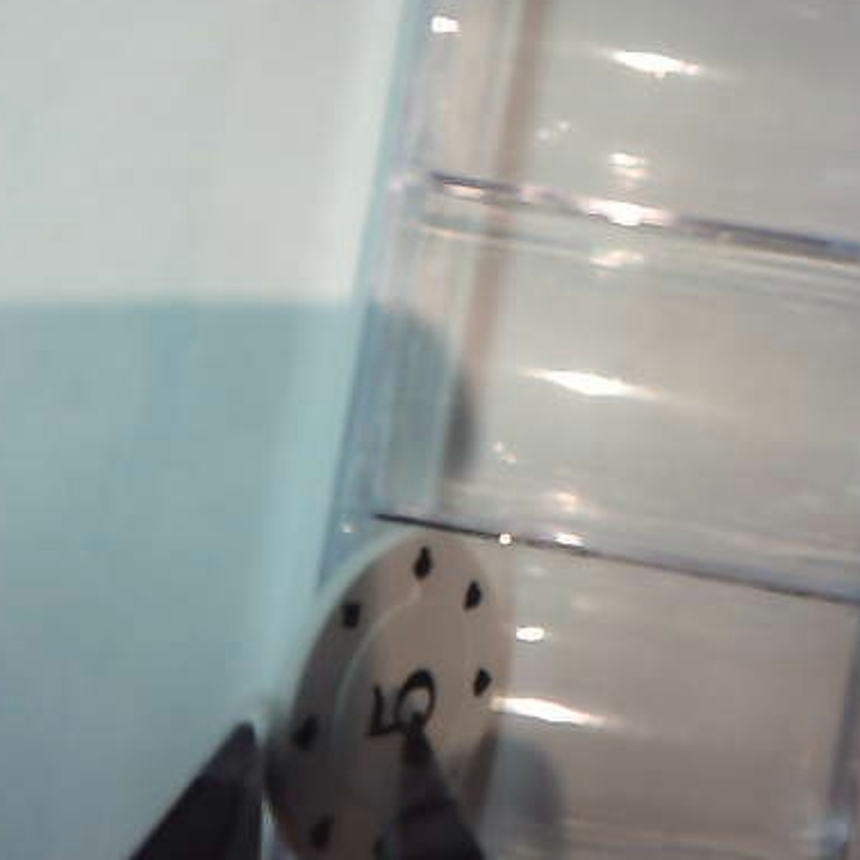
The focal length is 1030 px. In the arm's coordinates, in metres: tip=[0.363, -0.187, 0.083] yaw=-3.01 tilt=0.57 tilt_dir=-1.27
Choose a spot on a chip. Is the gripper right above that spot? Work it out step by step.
Chip: at (385, 729)
Spot straight below the gripper: (341, 738)
Offset right in the image ≈ 0.003 m
Offset up in the image ≈ -0.001 m
Image right, in the arm's axes = (cos(yaw), sin(yaw)) = (cos(-3.01), sin(-3.01)) = (-0.991, -0.131)
Image up, in the arm's axes = (-sin(yaw), cos(yaw)) = (0.131, -0.991)
Move = offset right × image right + offset up × image up = 0.003 × (-0.991, -0.131) + (-0.001) × (0.131, -0.991) = (-0.003, 0.001) m
New position = tip + move = (0.363, -0.187) + (-0.003, 0.001) = (0.360, -0.186) m
Distance to move = √((-0.003)² + 0.001²) = 0.003 m
Lined up (within 0.02 m)? 0.003 < 0.02, so yes
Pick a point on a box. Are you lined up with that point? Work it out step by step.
Box: at (701, 374)
Spot straight below the gripper: (341, 738)
Offset right in the image ≈ 0.040 m
Offset up in the image ≈ 0.039 m
Image right, in the arm's axes = (cos(yaw), sin(yaw)) = (cos(-3.01), sin(-3.01)) = (-0.991, -0.131)
Image up, in the arm's axes = (-sin(yaw), cos(yaw)) = (0.131, -0.991)
Move = offset right × image right + offset up × image up = 0.040 × (-0.991, -0.131) + 0.039 × (0.131, -0.991) = (-0.035, -0.044) m
New position = tip + move = (0.363, -0.187) + (-0.035, -0.044) = (0.328, -0.231) m
Distance to move = √((-0.035)² + (-0.044)²) = 0.056 m
Lined up (within 0.02 m)? 0.056 ≥ 0.02, so no
